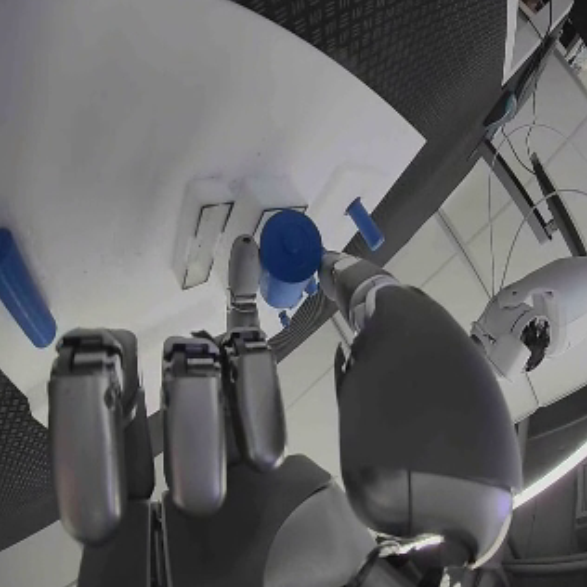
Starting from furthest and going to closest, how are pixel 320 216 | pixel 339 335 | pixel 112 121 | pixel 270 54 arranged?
pixel 339 335 > pixel 320 216 > pixel 270 54 > pixel 112 121

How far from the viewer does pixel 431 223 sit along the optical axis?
1236mm

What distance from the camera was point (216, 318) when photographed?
0.235 meters

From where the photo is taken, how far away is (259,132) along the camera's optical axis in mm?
115

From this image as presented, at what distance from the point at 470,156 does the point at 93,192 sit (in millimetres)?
929

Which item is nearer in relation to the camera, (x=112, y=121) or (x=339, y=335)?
(x=112, y=121)

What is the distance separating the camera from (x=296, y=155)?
144mm

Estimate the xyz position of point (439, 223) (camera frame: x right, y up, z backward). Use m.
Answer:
(0.791, 0.312, -1.210)

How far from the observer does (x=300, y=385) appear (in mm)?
1524

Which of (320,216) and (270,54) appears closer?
(270,54)

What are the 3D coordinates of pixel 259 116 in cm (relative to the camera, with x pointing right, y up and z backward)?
(-1.6, 6.7, -10.7)

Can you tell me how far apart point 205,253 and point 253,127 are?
60 mm

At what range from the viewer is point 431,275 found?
1.289m

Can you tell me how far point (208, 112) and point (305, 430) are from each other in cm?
160.7

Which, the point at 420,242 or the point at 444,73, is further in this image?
the point at 420,242

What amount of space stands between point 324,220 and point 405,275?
51.98 inches

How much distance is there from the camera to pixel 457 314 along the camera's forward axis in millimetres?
1222

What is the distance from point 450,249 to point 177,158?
1429mm

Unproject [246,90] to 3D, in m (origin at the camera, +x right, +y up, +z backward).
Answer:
(-0.020, 0.069, -0.092)

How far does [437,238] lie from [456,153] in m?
0.886

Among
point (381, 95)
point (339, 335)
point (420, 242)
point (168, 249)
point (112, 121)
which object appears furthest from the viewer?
point (339, 335)

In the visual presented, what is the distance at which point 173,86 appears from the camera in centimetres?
7.2

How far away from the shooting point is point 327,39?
98 millimetres
